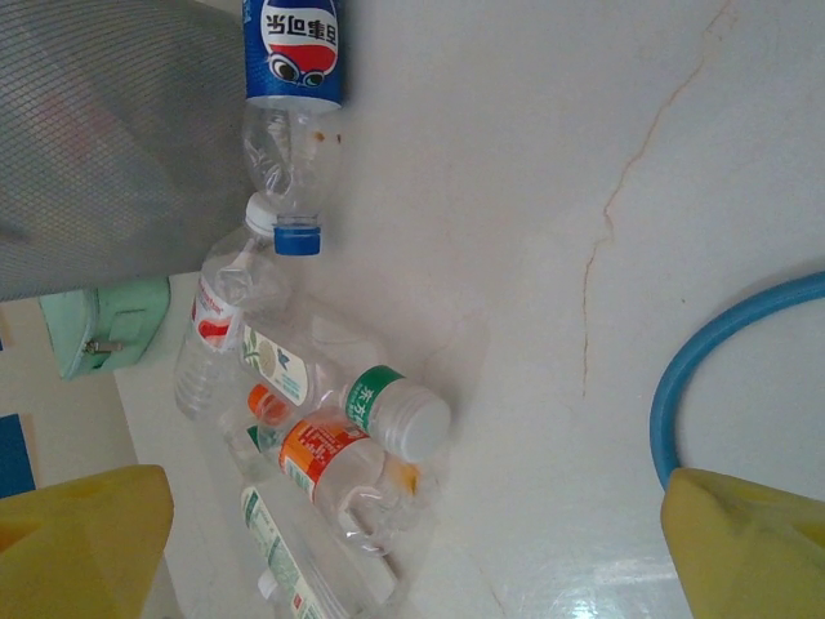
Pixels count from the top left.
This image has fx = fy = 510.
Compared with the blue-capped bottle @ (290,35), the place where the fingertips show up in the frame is lower.
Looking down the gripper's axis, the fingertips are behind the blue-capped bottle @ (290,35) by 0.251 m.
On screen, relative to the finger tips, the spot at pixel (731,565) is lower.
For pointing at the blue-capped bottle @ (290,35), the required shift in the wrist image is up.
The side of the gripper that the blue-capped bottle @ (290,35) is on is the left.
